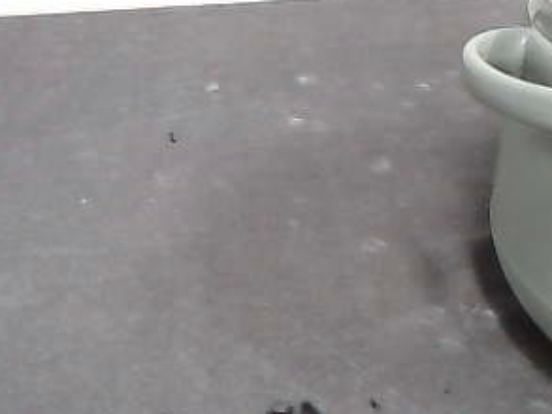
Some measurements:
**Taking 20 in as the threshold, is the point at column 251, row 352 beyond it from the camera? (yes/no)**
no

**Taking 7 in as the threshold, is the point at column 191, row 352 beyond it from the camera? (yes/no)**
yes

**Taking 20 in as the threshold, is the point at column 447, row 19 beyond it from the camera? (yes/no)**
yes

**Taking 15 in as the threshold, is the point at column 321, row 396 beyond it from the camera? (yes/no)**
no

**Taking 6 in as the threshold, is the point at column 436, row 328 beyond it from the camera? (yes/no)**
yes

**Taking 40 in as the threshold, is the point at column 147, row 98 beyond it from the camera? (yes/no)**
no

